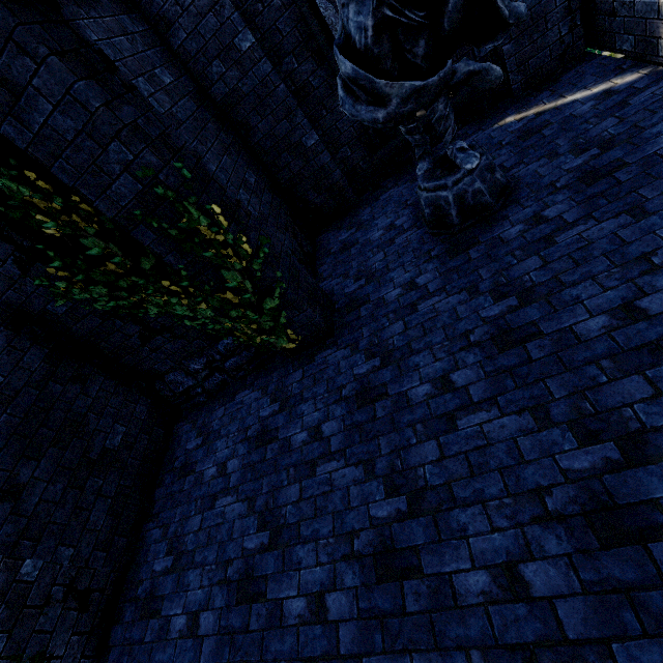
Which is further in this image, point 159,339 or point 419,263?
point 159,339

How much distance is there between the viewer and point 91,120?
2611 millimetres

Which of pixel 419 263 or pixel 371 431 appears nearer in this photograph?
pixel 371 431

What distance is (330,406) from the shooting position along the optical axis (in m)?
3.79

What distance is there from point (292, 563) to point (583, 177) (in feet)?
16.0

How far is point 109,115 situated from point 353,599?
421cm

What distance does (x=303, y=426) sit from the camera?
3873 mm

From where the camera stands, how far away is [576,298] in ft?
9.37

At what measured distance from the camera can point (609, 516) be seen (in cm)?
199

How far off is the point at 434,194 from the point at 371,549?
3.85 m

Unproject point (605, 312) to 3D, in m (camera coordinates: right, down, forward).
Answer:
(2.20, -0.15, 2.66)

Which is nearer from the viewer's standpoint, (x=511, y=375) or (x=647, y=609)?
(x=647, y=609)

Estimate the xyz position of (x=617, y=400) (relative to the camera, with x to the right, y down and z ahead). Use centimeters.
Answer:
(197, 47, 229)

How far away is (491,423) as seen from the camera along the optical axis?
8.79 ft

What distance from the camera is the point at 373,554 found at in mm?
2631

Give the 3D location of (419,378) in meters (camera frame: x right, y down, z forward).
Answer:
(0.88, 0.47, 3.32)

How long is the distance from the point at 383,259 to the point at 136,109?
129 inches

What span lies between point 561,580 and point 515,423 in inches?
38.7

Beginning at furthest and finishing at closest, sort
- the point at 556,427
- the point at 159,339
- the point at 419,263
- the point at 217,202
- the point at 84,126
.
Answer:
the point at 159,339
the point at 419,263
the point at 217,202
the point at 84,126
the point at 556,427

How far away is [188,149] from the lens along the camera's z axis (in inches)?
133

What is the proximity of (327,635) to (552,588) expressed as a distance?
1.63 meters

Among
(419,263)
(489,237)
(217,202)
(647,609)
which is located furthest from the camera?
(419,263)

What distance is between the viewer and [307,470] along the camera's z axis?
3475 mm
